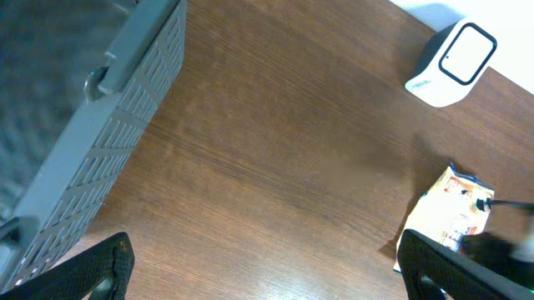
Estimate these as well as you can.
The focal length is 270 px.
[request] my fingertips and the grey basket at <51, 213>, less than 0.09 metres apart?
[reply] no
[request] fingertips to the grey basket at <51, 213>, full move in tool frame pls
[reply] left: 0.118 metres, down: 0.024 metres, forward: 0.046 metres
